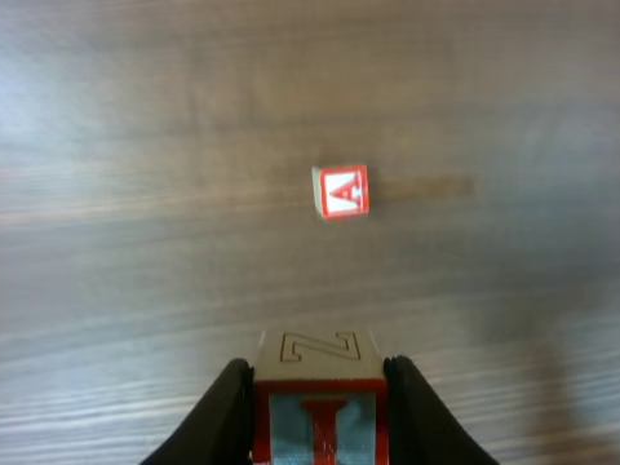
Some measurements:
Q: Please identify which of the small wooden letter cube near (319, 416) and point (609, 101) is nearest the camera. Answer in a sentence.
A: The small wooden letter cube near (319, 416) is nearer.
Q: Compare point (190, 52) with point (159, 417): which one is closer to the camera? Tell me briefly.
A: Point (190, 52), it seems.
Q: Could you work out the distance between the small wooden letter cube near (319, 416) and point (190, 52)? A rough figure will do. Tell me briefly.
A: Looks like 24 centimetres.
